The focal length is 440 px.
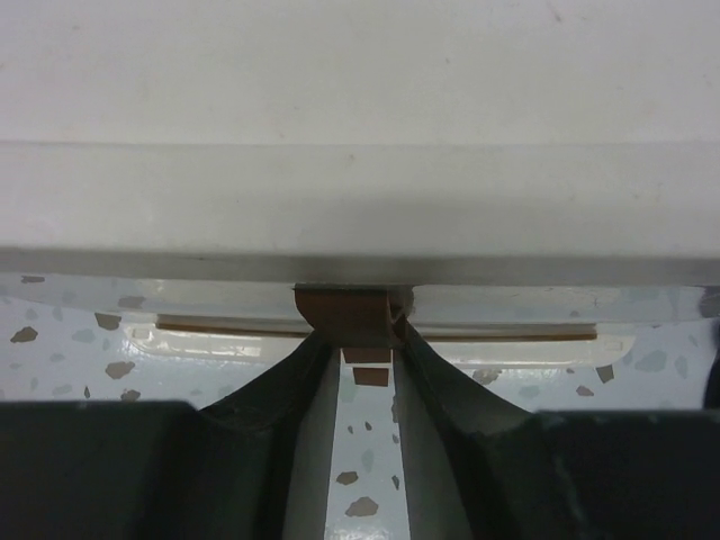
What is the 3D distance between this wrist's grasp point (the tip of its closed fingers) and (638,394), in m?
0.23

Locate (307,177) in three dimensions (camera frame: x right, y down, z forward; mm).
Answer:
(-8, -14, 61)

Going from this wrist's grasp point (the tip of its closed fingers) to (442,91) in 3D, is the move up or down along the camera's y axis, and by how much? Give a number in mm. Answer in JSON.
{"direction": "up", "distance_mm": 48}

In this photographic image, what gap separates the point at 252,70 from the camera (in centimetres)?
7.3

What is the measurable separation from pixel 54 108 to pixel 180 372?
0.26 meters

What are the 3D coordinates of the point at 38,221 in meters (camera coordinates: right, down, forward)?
(-0.047, -0.008, 0.062)

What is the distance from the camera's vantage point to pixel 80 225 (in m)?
0.06

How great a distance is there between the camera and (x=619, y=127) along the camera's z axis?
6.9cm

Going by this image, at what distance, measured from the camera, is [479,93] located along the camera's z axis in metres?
0.07

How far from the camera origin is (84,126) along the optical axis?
7.3cm

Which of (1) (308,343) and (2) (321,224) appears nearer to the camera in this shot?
(2) (321,224)

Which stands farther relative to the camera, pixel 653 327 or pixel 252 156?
pixel 653 327

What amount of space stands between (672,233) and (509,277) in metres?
0.02

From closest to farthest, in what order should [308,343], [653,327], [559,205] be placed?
[559,205]
[308,343]
[653,327]

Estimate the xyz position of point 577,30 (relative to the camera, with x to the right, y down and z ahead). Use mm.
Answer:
(34, -41, 72)

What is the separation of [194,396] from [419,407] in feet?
0.85

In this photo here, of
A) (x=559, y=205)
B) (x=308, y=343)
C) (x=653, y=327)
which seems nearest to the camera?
(x=559, y=205)

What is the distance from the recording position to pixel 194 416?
39 mm

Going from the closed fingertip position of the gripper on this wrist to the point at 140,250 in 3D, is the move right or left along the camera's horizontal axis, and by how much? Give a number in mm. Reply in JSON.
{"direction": "left", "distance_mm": 31}

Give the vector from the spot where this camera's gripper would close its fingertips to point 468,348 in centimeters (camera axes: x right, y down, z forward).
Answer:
(6.7, 2.9, 14.3)

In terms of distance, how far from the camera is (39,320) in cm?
31.7

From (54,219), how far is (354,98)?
0.05 meters

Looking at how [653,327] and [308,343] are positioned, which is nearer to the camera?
[308,343]

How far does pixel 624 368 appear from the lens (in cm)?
29.2

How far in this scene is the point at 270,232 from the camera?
0.198ft

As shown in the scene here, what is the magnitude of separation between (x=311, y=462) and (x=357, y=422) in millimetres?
216

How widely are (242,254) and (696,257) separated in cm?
6.1
